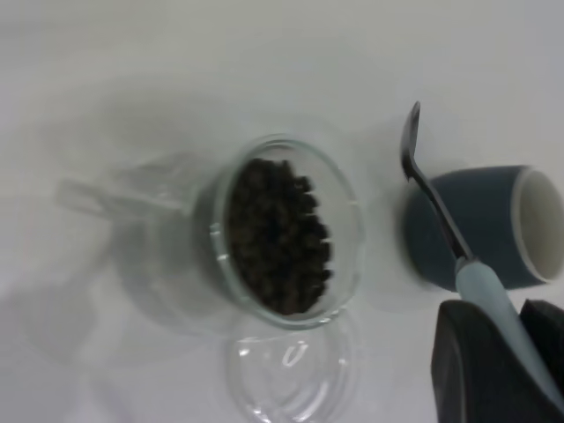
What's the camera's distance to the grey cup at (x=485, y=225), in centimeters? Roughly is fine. The depth of the grey cup at (x=485, y=225) is 37cm.
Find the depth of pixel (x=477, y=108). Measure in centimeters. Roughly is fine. Looking through the camera, pixel (x=477, y=108) is about 52cm away.
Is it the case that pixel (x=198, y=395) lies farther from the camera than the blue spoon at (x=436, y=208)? Nope
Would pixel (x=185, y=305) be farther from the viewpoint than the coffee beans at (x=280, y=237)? Yep
